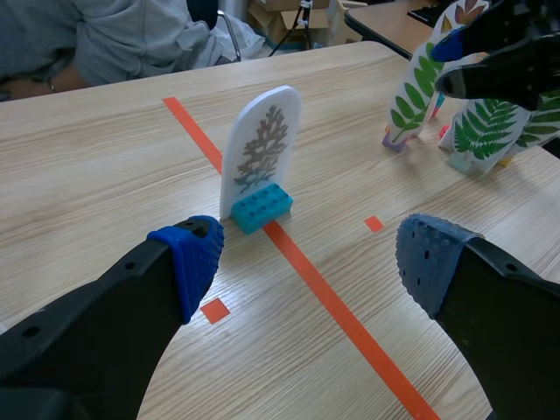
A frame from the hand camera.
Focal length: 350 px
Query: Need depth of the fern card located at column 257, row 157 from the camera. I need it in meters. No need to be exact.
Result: 0.34 meters
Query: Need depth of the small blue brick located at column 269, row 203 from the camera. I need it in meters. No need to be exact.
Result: 0.39 meters
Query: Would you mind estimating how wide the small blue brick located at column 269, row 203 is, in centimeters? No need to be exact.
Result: 4 centimeters
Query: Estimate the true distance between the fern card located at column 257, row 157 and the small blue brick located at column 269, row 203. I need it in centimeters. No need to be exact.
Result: 6 centimeters
